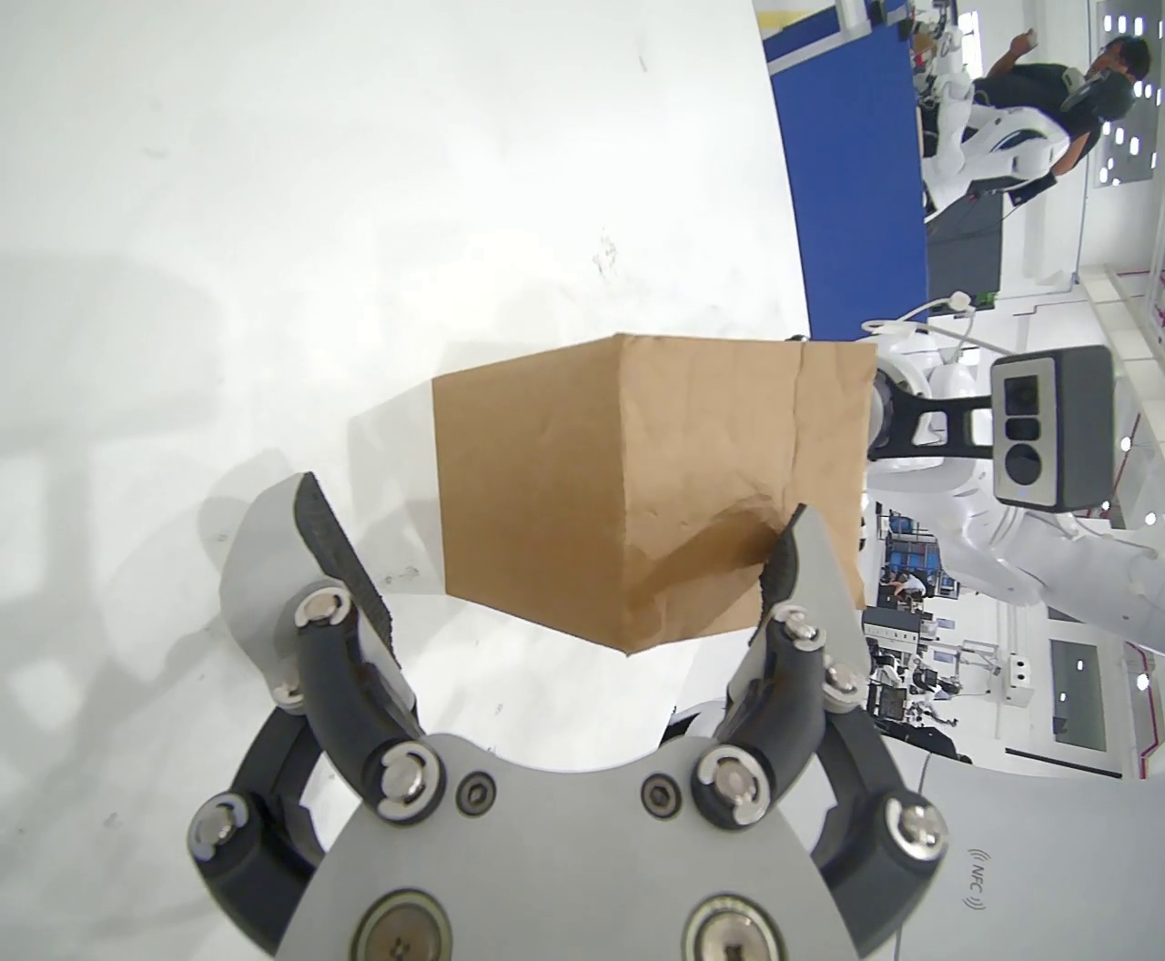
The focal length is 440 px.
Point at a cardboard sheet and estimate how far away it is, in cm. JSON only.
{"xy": [621, 485], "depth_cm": 10.3}
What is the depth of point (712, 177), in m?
0.324
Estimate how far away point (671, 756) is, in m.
0.061
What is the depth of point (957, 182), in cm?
156.2
